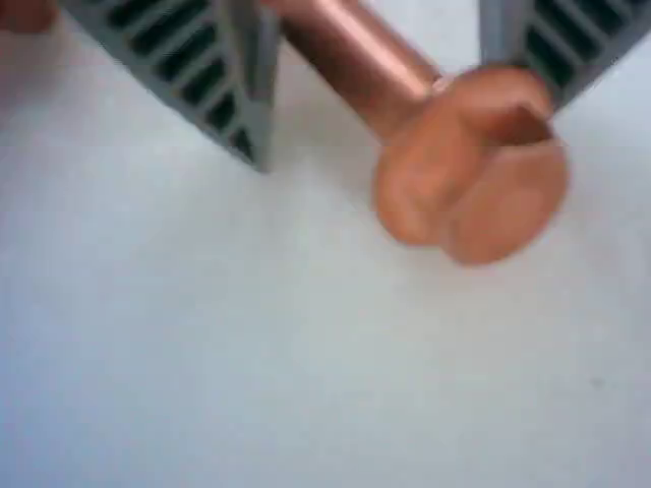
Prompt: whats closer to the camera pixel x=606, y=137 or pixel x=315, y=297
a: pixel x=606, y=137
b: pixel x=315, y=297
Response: a

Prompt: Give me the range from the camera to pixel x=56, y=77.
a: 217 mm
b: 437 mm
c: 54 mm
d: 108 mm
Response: d

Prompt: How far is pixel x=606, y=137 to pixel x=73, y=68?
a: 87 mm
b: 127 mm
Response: b

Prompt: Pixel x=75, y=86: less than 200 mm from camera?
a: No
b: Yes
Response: b

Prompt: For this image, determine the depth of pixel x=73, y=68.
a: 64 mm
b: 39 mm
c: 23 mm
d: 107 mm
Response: d

